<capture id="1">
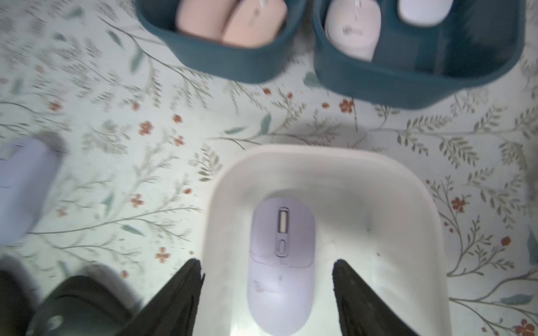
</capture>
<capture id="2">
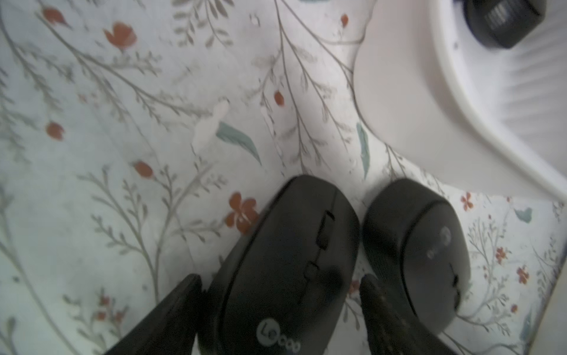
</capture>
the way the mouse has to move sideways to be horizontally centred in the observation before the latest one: left.
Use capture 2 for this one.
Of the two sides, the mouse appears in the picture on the right.
